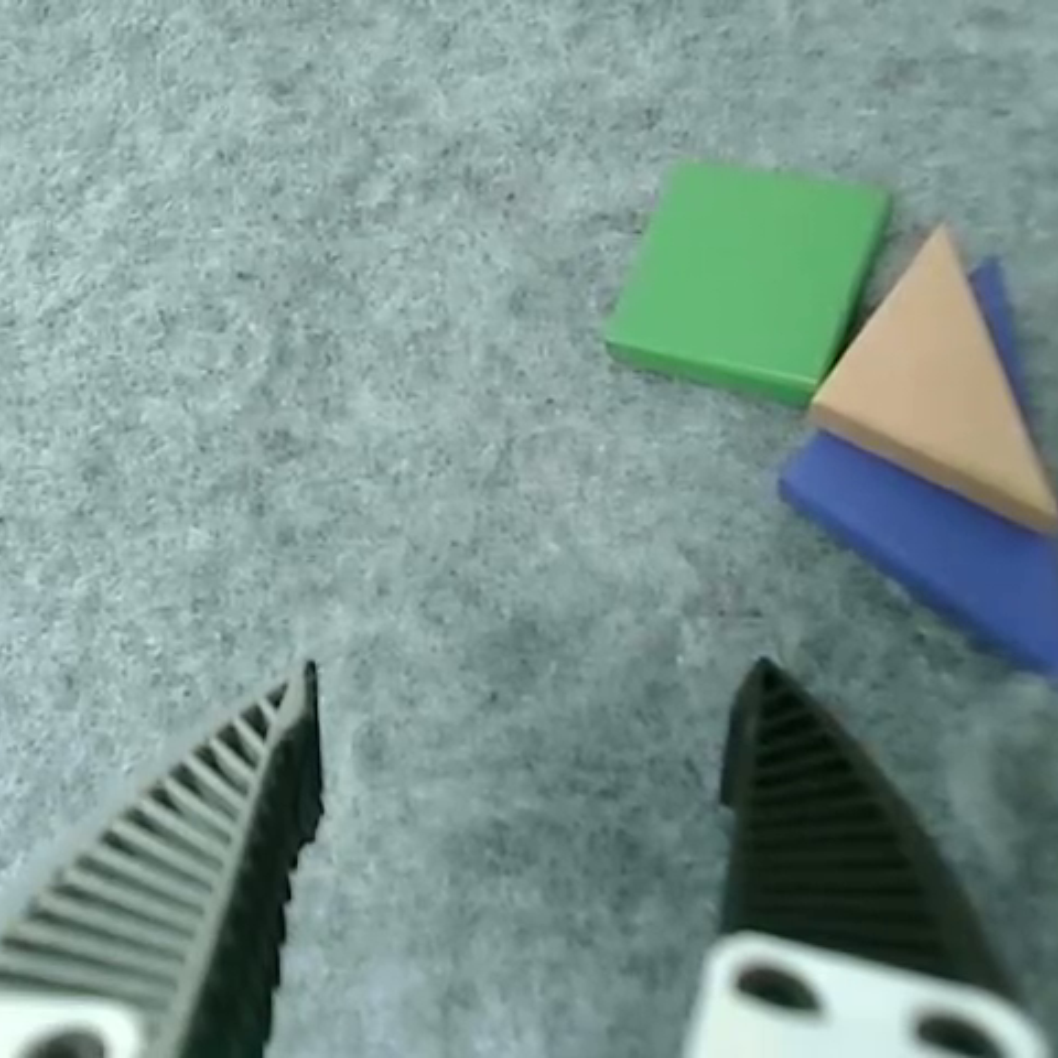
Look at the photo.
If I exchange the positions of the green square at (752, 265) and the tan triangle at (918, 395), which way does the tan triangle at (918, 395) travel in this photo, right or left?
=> left
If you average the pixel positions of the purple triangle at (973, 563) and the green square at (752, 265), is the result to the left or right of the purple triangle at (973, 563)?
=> left
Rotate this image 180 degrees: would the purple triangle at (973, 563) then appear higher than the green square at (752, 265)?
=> yes
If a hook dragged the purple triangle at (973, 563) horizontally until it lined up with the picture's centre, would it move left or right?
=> left
